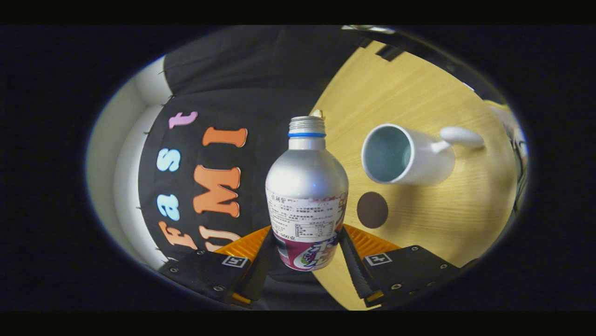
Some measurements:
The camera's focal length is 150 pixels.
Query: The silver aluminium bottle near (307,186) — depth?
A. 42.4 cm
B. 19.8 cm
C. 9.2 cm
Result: C
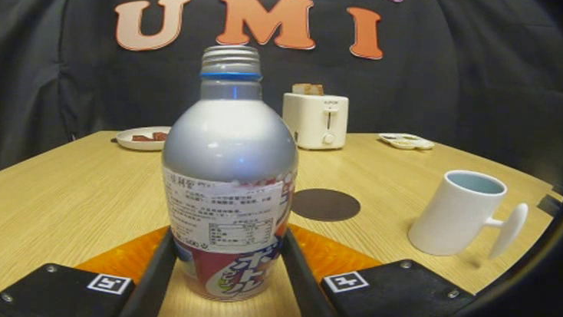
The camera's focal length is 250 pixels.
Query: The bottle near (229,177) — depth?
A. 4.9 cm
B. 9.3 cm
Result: B
